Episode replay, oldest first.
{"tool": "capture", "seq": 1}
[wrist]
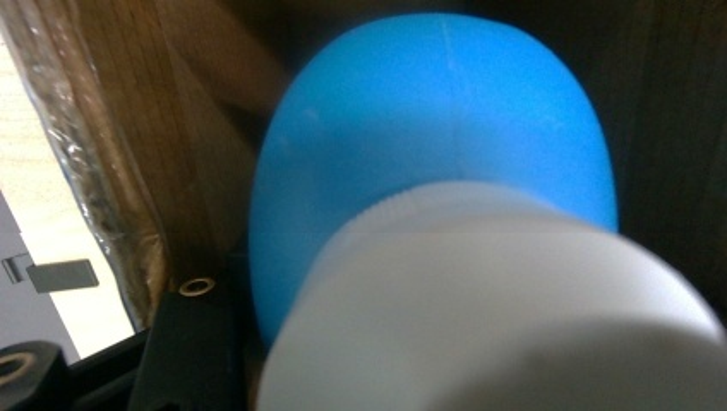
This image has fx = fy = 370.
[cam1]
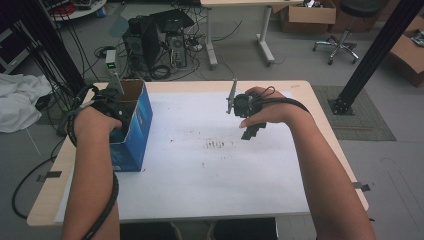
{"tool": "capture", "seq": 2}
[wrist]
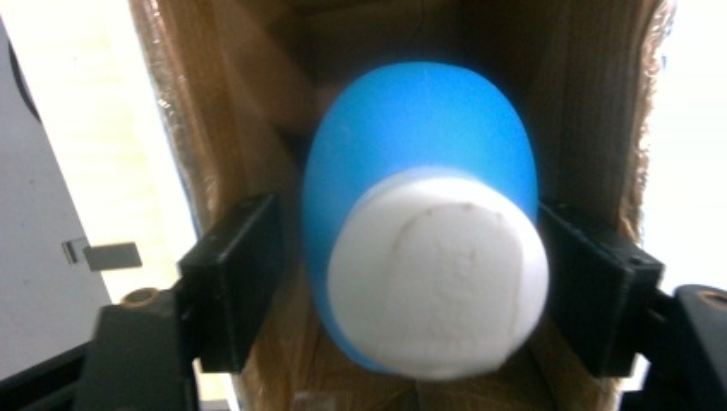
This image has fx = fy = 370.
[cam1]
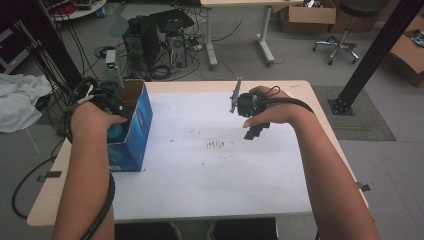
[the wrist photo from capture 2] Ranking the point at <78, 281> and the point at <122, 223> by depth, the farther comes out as the point at <78, 281>.
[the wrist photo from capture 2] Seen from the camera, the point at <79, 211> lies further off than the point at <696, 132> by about 7.5 centimetres.
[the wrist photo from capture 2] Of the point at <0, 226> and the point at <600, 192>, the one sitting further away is the point at <0, 226>.
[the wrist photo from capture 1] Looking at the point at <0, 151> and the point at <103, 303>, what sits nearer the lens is the point at <0, 151>.
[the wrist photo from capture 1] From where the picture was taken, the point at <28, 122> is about 23.2 centimetres away.
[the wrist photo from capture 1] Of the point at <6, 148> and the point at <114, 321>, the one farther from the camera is the point at <114, 321>.
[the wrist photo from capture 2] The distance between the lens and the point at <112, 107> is 26.8 centimetres.
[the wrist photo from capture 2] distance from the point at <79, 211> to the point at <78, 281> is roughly 96.9 centimetres
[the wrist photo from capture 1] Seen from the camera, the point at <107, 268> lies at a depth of 26.6 centimetres.
